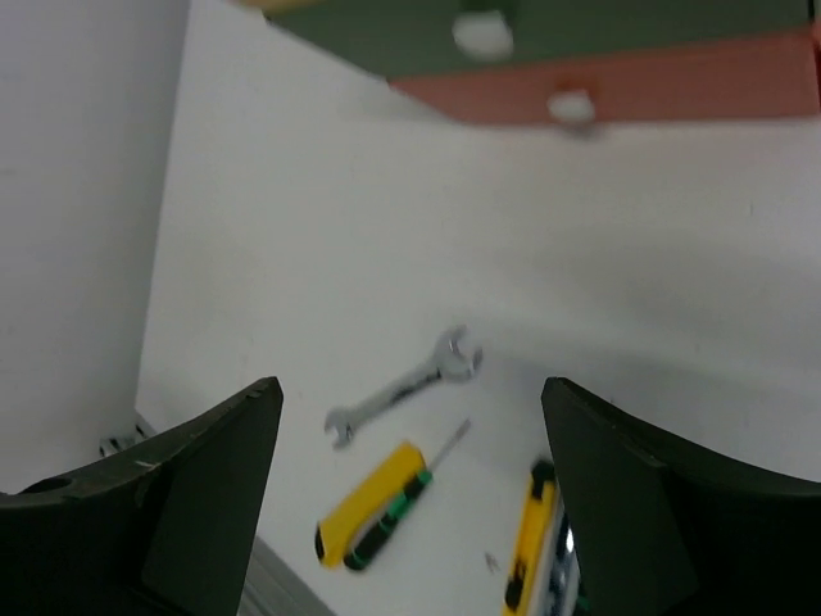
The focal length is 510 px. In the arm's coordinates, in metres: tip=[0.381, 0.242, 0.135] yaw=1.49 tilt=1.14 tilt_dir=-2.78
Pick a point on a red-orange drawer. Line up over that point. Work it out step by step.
Red-orange drawer: at (667, 90)
Going straight down, the gripper lands at: (609, 380)
Offset right in the picture ≈ 0.050 m
Offset up in the picture ≈ 0.117 m
Picture right, in the arm's axes = (cos(yaw), sin(yaw)) = (cos(1.49), sin(1.49)) = (0.081, 0.997)
Picture up, in the arm's axes = (-sin(yaw), cos(yaw)) = (-0.997, 0.081)
Move = offset right × picture right + offset up × picture up = 0.050 × (0.081, 0.997) + 0.117 × (-0.997, 0.081) = (-0.113, 0.059) m
Target = tip + move = (0.381, 0.242) + (-0.113, 0.059) = (0.268, 0.301) m
Distance to move = √((-0.113)² + 0.059²) = 0.127 m
Already lined up (within 0.02 m)? 0.127 ≥ 0.02, so no
